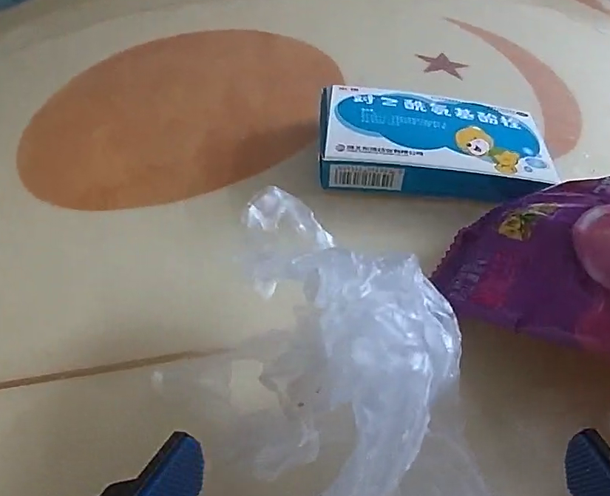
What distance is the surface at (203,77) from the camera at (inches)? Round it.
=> 11 inches.
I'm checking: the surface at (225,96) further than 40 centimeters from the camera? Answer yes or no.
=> no
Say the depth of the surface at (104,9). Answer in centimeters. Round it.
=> Its depth is about 39 centimeters.
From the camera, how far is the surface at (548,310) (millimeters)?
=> It's about 127 millimeters away.
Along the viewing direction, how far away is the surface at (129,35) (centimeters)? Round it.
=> I'd say 34 centimeters.
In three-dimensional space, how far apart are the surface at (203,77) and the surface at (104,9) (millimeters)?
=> About 229 millimeters.
